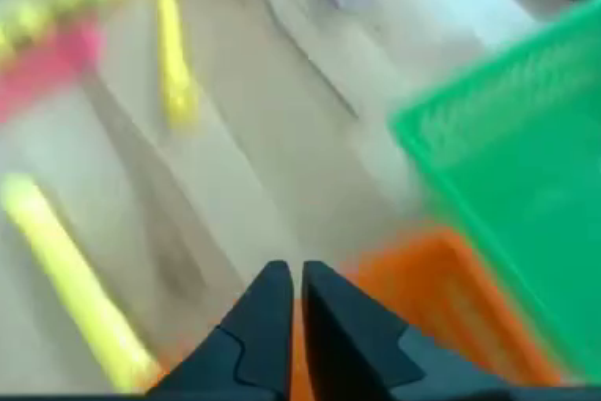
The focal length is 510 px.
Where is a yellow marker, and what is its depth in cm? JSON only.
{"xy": [77, 286], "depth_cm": 21.9}
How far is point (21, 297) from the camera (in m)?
0.238
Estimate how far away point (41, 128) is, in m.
0.276
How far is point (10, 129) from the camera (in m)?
0.279
